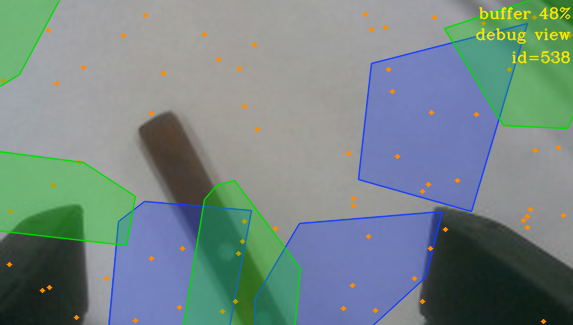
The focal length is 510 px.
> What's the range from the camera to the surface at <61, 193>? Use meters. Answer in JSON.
{"answer_m": 0.190}
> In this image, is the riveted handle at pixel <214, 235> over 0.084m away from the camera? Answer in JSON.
{"answer": true}
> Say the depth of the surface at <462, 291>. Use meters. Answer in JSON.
{"answer_m": 0.093}
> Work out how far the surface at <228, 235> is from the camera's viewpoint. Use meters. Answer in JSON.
{"answer_m": 0.180}
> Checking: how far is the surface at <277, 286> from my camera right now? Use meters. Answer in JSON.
{"answer_m": 0.182}
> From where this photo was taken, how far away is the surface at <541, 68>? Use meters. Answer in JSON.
{"answer_m": 0.221}
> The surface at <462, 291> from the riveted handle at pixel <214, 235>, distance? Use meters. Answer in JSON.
{"answer_m": 0.104}
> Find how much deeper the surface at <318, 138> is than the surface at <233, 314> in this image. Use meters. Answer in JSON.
{"answer_m": 0.028}
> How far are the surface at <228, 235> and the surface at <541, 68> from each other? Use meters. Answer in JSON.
{"answer_m": 0.142}
